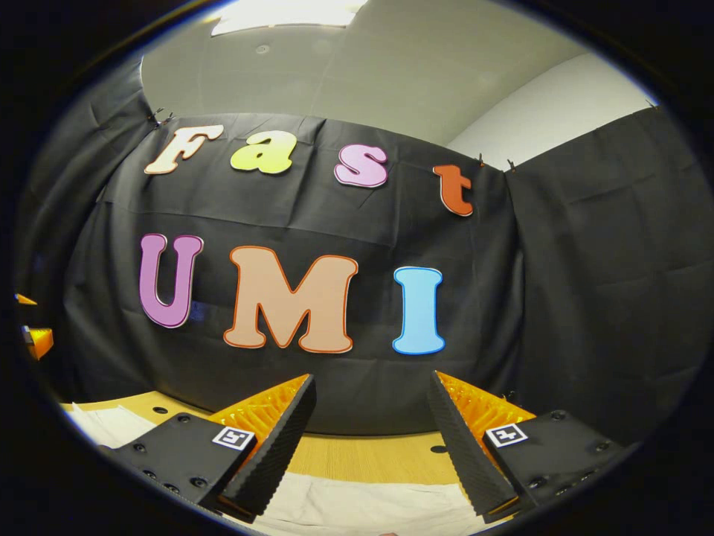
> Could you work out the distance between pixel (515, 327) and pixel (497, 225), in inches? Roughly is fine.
19
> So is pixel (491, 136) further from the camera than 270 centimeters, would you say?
No.
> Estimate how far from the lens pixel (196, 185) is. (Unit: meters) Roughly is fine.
0.65
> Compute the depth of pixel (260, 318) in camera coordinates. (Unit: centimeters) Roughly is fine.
62
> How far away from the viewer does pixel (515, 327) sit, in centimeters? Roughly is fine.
75
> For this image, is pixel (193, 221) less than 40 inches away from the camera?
Yes.
